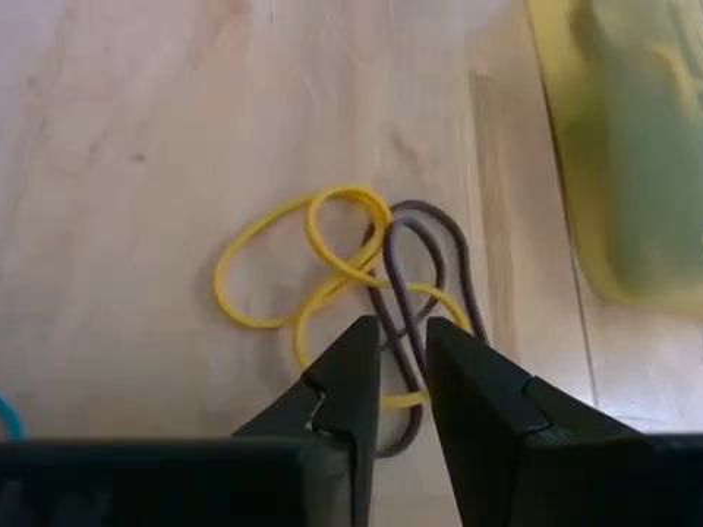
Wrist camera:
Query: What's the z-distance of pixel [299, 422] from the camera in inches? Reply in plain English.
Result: By my estimate, pixel [299, 422] is 2.4 inches from the camera.
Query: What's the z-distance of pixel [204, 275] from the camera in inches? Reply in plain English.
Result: By my estimate, pixel [204, 275] is 4.6 inches from the camera.
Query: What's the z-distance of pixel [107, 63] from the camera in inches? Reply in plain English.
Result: By my estimate, pixel [107, 63] is 4.8 inches from the camera.
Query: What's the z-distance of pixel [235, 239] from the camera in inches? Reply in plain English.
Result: By my estimate, pixel [235, 239] is 4.8 inches from the camera.
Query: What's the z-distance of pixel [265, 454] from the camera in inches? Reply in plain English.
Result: By my estimate, pixel [265, 454] is 1.4 inches from the camera.
